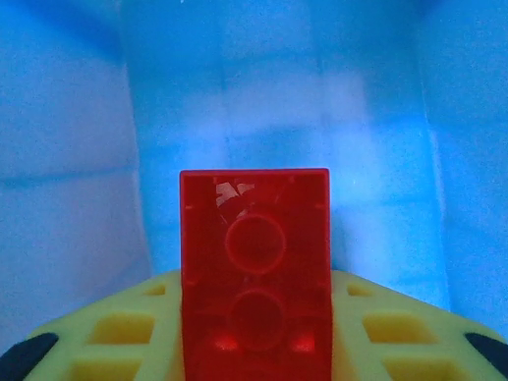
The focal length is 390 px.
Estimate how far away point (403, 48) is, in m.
0.158
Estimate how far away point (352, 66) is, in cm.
16.0
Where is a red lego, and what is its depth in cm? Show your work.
Location: (256, 302)
Edge pixels: (181, 276), (330, 274)
Size in the image = √((330 − 181)² + (276 − 274)²) = 149 px
True size ≈ 2.9 cm
Distance = focal length × true size / size in the image = 390 × 2.9 / 149 = 7.6 cm
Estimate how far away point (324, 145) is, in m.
0.161
